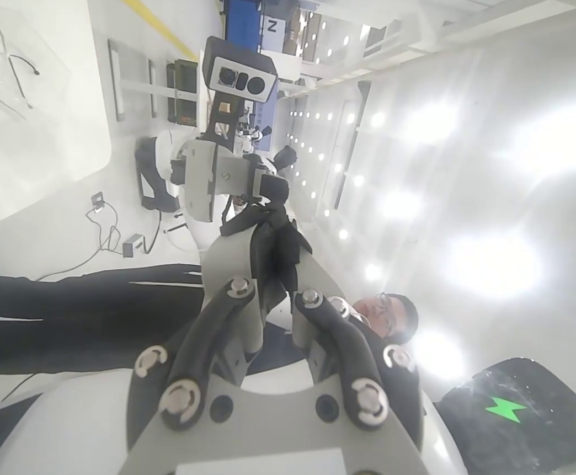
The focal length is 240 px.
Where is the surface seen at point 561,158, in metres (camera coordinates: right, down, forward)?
(3.380, -0.981, 3.133)

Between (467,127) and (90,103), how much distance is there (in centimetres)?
511.5

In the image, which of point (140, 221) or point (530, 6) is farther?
point (530, 6)

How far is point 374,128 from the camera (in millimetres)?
5648

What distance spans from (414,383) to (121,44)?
2667 mm

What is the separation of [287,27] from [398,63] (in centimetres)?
275.7

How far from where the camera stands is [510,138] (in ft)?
11.758

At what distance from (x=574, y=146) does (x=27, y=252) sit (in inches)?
206.48

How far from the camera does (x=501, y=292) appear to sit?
3520mm

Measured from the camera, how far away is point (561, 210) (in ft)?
10.056

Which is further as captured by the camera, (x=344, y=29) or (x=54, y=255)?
(x=344, y=29)

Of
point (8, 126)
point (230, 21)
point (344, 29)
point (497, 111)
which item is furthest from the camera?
point (344, 29)

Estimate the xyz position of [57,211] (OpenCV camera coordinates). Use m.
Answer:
(-1.279, -0.145, 1.325)

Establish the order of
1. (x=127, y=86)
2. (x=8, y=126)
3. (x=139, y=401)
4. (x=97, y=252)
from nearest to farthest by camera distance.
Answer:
(x=139, y=401)
(x=8, y=126)
(x=97, y=252)
(x=127, y=86)

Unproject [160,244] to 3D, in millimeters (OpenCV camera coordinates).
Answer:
(-1592, 87, 3025)

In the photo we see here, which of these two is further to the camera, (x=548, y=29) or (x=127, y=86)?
(x=548, y=29)

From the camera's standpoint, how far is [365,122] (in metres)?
5.871

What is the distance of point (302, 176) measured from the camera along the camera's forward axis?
25.034 ft

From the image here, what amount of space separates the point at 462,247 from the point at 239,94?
4689 mm

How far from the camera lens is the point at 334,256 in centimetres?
647.7

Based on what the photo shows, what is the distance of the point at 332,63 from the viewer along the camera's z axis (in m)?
6.563

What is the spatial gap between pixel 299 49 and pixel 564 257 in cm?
669.7

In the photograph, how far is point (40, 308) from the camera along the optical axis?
818mm
